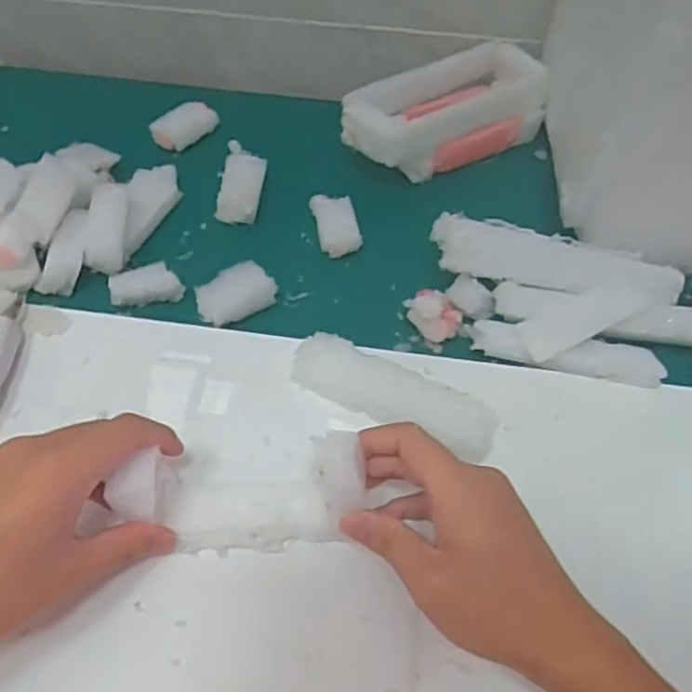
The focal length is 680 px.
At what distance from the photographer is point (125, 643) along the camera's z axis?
0.33 m

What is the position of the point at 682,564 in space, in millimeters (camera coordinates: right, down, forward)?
(187, 122, 378)

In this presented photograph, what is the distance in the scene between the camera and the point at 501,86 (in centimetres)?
55.3

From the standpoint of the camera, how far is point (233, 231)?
0.52 m

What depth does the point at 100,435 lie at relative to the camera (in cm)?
31.1

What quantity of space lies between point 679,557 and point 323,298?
273 millimetres

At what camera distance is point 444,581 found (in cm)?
30.4

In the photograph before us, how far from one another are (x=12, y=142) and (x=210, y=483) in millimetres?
373

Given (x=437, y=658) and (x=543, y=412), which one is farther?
(x=543, y=412)

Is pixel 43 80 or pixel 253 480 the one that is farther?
pixel 43 80

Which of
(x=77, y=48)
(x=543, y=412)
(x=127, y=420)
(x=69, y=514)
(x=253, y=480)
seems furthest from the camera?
(x=77, y=48)

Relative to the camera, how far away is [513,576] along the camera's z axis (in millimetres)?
293

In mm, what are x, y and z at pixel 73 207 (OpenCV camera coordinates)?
(-192, -97, 478)

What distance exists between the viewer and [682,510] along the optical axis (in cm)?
39.3

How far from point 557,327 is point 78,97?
47.9cm

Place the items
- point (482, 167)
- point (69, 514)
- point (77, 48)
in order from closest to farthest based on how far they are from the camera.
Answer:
point (69, 514), point (482, 167), point (77, 48)

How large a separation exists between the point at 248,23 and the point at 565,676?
1.829ft

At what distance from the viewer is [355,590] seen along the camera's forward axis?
0.36 metres

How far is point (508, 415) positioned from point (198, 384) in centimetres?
19.5

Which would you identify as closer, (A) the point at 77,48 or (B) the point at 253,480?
(B) the point at 253,480

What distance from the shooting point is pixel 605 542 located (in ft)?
1.26

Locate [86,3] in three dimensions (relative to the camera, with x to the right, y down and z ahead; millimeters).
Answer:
(-232, -307, 607)

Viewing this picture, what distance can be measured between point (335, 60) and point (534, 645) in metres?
0.52
